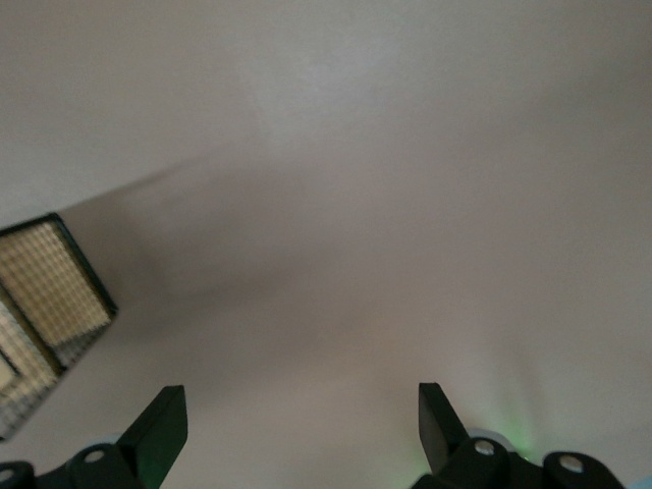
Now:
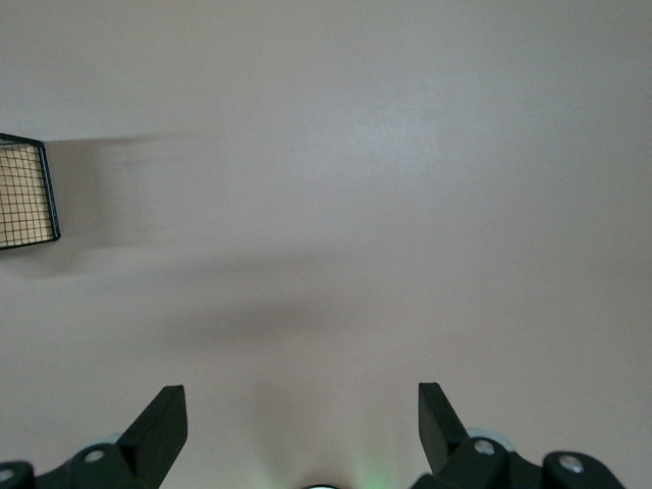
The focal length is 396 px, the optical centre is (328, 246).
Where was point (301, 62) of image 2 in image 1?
[328, 19]
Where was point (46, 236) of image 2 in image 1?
[104, 315]
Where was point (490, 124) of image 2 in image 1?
[557, 27]
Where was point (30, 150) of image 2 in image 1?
[46, 228]
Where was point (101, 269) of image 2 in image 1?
[176, 327]
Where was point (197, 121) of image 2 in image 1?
[228, 129]
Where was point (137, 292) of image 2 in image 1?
[224, 337]
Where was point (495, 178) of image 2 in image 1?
[572, 88]
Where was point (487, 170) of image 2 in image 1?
[562, 82]
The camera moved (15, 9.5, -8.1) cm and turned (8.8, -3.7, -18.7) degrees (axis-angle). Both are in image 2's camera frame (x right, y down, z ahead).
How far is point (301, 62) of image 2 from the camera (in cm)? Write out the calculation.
In image 1: (328, 19)
Lens distortion: small
Corrected for the turn = (328, 19) rotated by (-8.8, 3.7, 18.7) degrees = (411, 106)
Shift in x = 411 - 301 = 110 px
Pixels from centre = 411 - 328 = 83 px
Depth = (focal length * move right - pixels from centre * move ahead) / shift = (396 * 15 - 83 * (-8.1)) / 110 = (5940 - (-672.3)) / 110 = 6612.3 / 110 = 60.1 cm
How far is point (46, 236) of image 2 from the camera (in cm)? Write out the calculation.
In image 1: (104, 315)
Lens distortion: small
Corrected for the turn = (104, 315) rotated by (-8.8, 3.7, 18.7) degrees = (112, 303)
Shift in y = 303 - 236 = 67 px
Pixels from centre = 303 - 246 = 57 px
Depth = (focal length * move down - pixels from centre * move ahead) / shift = (396 * 9.5 - 57 * (-8.1)) / 67 = (3762 - (-461.7)) / 67 = 4223.7 / 67 = 63.0 cm
